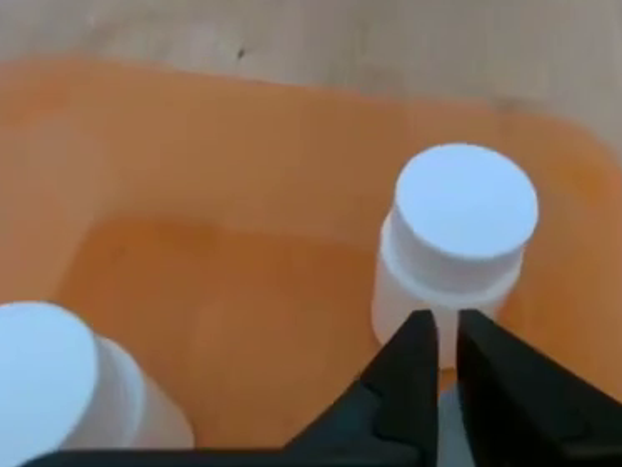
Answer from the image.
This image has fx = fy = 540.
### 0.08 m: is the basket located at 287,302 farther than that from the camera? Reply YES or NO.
YES

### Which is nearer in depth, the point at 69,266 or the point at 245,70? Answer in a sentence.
Pretty sure it's the point at 69,266.

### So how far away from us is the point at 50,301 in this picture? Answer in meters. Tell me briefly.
Maybe 0.200 m.

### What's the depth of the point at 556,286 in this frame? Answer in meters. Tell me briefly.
Maybe 0.193 m.

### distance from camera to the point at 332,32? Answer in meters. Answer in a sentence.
It's about 0.279 m away.

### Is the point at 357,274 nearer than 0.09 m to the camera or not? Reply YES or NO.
NO

